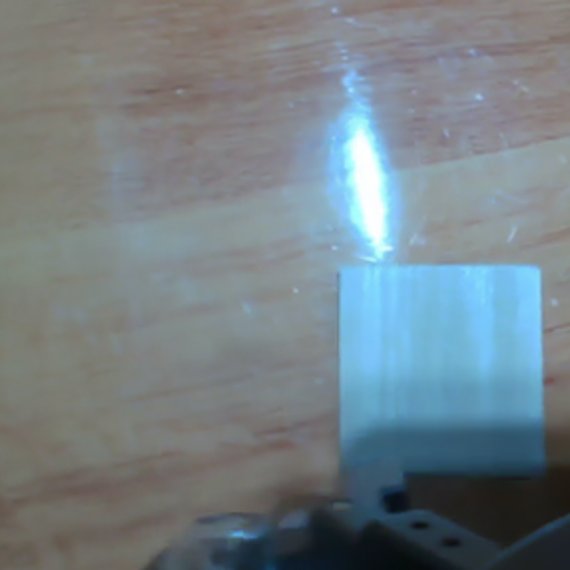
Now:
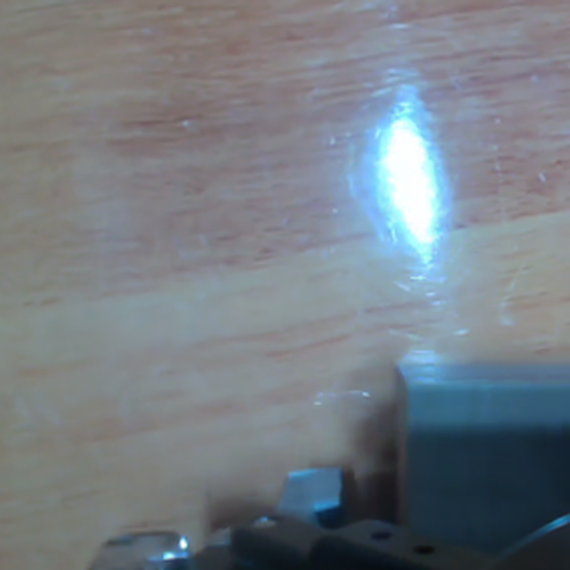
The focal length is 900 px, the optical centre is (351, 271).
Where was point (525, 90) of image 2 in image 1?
[435, 68]
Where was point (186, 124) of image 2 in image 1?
[180, 93]
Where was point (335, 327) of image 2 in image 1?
[293, 246]
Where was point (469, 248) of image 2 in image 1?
[393, 186]
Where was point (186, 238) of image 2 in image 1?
[180, 178]
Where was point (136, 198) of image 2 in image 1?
[142, 148]
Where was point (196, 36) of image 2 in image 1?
[187, 26]
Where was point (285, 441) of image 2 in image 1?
[256, 331]
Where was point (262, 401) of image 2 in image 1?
[238, 301]
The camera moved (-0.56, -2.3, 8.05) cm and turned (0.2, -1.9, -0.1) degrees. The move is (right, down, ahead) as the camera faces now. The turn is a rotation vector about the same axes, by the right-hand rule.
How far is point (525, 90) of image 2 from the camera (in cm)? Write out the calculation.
Same point in image 1: (435, 68)
Lens distortion: small
With the camera's turn undone = (435, 68) rotated by (-0.2, 1.9, 0.1) degrees = (465, 71)
Shift in x = 465 - 525 = -60 px
Pixels from centre = 465 - 351 = 114 px
Depth = (focal length · move right - pixels from centre · move ahead) / shift = (900 · (-0.56) - 114 · 8.05) / (-60) = (-504 - 917.7) / (-60) = -1421.7 / (-60) = 23.7 cm
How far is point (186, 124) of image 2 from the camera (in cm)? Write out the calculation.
Same point in image 1: (180, 93)
Lens distortion: small
With the camera's turn undone = (180, 93) rotated by (-0.2, 1.9, 0.1) degrees = (211, 97)
Shift in y = 97 - 124 = -27 px
Pixels from centre = 97 - 271 = -174 px
Depth = (focal length · move down - pixels from centre · move ahead) / shift = (900 · (-2.3) - (-174) · 8.05) / (-27) = (-2070 - (-1400.7)) / (-27) = -669.3 / (-27) = 24.8 cm
